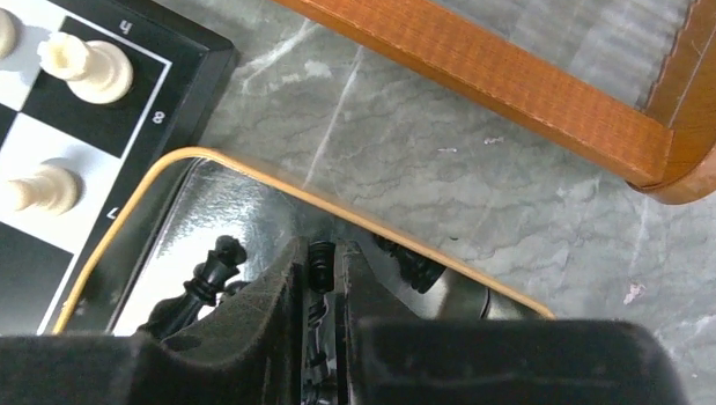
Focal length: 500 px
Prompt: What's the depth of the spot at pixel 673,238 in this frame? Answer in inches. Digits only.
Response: 7.6

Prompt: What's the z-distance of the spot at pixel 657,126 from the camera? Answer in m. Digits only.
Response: 0.164

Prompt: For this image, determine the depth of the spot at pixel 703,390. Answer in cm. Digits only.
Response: 19.9

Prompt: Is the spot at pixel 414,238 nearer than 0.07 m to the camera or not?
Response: no

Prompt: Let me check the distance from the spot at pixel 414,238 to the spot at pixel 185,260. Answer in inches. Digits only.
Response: 3.1

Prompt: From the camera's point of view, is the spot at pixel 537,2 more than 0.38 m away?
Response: no

